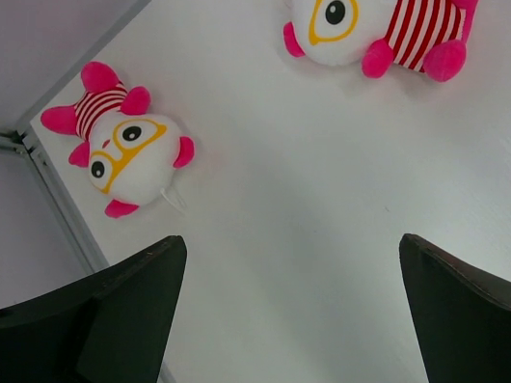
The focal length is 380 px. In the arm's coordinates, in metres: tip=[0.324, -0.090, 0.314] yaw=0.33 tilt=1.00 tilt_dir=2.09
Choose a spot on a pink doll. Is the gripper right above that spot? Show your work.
Pink doll: pixel (355, 13)
Going straight down, the gripper lands at: (368, 239)
Error right in the picture ~ 0.002 m
Error up in the picture ~ 0.221 m
Picture right, in the arm's axes = (cos(yaw), sin(yaw)) = (cos(0.33), sin(0.33)) = (0.946, 0.324)
Picture up, in the arm's axes = (-sin(yaw), cos(yaw)) = (-0.324, 0.946)
Move = error right * picture right + error up * picture up = 0.002 * (0.946, 0.324) + 0.221 * (-0.324, 0.946) = (-0.070, 0.210) m
New position = tip + move = (0.324, -0.090) + (-0.070, 0.210) = (0.254, 0.120) m
Distance to move = sqrt((-0.070)**2 + 0.210**2) = 0.221 m
Lined up (within 0.02 m)? 0.221 >= 0.02, so no
